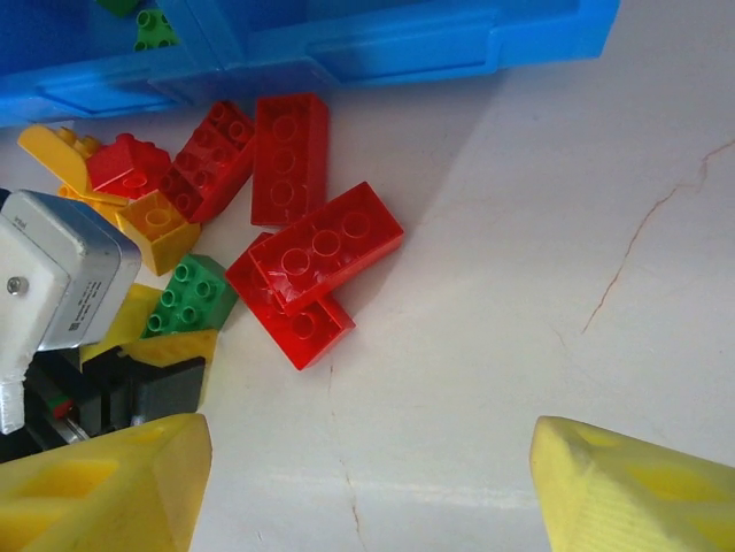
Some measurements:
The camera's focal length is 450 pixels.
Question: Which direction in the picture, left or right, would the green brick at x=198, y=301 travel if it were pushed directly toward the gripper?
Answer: right

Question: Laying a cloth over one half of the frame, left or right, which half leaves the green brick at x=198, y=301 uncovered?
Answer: right

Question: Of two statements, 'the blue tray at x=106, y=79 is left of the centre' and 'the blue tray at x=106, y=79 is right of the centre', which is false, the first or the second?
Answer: the second

